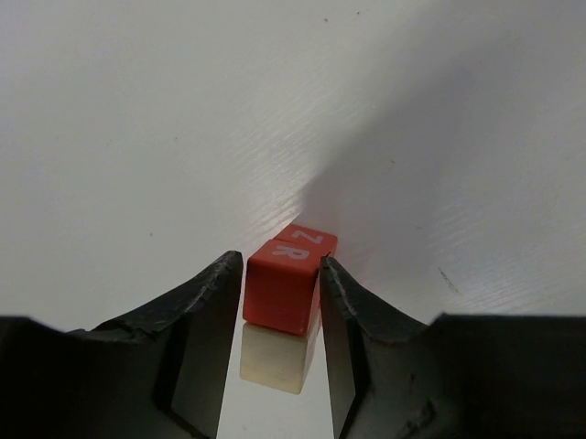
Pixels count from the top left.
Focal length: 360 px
The length of the red-orange cube near <281, 270> is about 1.6 in.
The z-distance from the camera to the red-orange cube near <281, 270> is 5.7 in.
The red-orange cube near <281, 270> is approximately 1.1 in in width.
